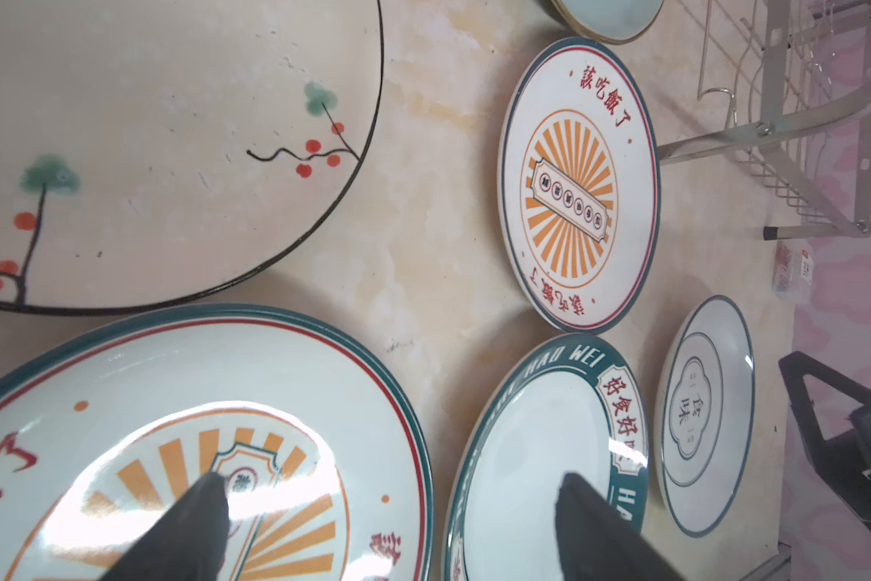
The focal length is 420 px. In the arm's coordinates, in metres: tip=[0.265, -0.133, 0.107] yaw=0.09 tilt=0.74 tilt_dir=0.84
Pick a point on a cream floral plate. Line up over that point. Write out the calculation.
Cream floral plate: pixel (92, 72)
Where the gripper would land: (258, 398)
Offset right in the picture ≈ -0.054 m
Offset up in the picture ≈ 0.112 m
Picture right, in the arm's axes = (cos(yaw), sin(yaw)) = (cos(0.09), sin(0.09)) = (0.996, 0.090)
Picture up, in the arm's axes = (-sin(yaw), cos(yaw)) = (-0.090, 0.996)
Move = offset right × picture right + offset up × picture up = -0.054 × (0.996, 0.090) + 0.112 × (-0.090, 0.996) = (-0.064, 0.107) m
New position = tip + move = (0.265, -0.133) + (-0.064, 0.107) = (0.201, -0.026) m
Length of the move = √((-0.064)² + 0.107²) = 0.125 m
Lined up before moving (within 0.02 m)? 0.125 ≥ 0.02, so no
